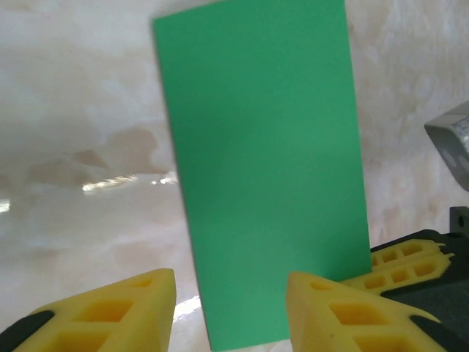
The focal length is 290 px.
Question: hmm, the paper @ (264,169)... left of my hand or right?
Answer: right

Question: If the hand keeps moving straight where it points, how far until the fingertips are level with the paper @ (264,169) (centimeters)?
Answer: 6.8 centimeters

Question: vertical offset, wrist-cam image, gripper line to the paper @ (264,169)
Use centimeters.
Answer: up by 1.1 centimeters

